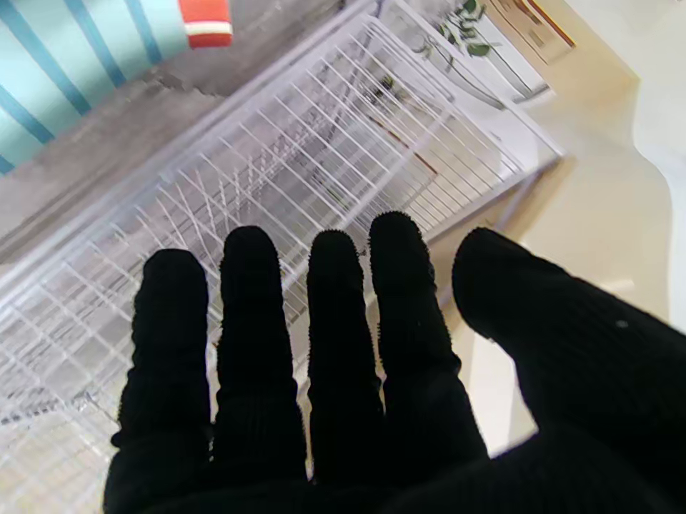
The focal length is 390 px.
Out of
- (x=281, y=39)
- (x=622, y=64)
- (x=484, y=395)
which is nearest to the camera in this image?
(x=281, y=39)

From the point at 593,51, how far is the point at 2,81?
2.434 ft

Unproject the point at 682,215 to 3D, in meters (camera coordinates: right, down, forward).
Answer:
(0.453, -0.056, 0.490)

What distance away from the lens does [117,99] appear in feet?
0.57

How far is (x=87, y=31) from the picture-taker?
5.53 inches

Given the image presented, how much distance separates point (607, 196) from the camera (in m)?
0.50

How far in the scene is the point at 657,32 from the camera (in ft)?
1.89

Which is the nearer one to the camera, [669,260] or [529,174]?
[529,174]

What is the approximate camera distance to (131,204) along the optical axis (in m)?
0.19

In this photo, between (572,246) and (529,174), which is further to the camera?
(572,246)

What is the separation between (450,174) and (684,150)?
16.55 inches

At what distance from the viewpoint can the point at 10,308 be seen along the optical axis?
17.4 centimetres

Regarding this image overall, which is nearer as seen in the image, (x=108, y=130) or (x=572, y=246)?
(x=108, y=130)

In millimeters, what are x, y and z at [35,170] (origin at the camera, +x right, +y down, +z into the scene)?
(-126, -36, 168)

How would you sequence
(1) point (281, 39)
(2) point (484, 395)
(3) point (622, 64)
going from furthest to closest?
(3) point (622, 64) → (2) point (484, 395) → (1) point (281, 39)

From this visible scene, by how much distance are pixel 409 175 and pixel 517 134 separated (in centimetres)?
18.3

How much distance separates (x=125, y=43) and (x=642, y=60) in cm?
74.1

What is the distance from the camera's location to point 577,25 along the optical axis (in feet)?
1.97

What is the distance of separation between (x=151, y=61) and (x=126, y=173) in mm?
66

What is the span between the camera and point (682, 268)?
47.8 centimetres

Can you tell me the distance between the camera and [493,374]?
0.43 m

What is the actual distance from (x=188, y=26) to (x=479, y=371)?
41.5 cm

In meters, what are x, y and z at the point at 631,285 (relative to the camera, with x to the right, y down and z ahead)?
(0.365, 0.037, 0.470)
